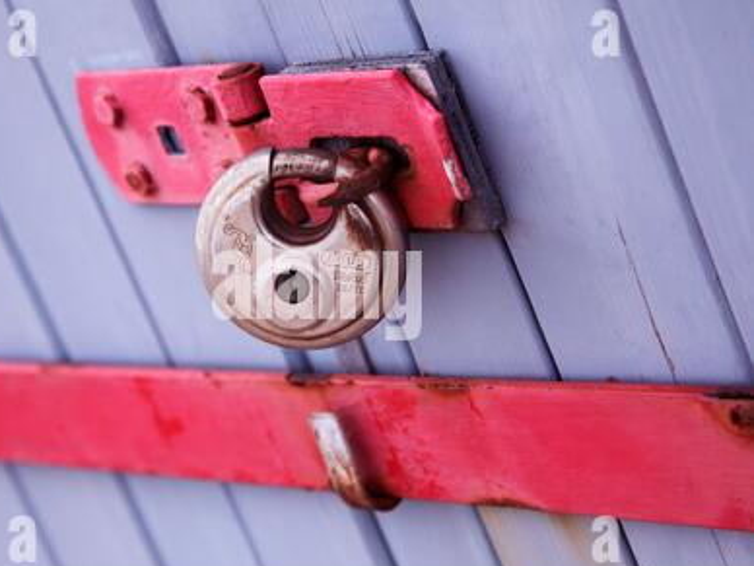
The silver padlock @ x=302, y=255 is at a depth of 23.8 in.
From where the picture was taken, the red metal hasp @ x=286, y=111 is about 24.6 in away.
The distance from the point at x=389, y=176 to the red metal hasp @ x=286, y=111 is 1.7 in.
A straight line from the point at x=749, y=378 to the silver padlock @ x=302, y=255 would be 6.1 in long.
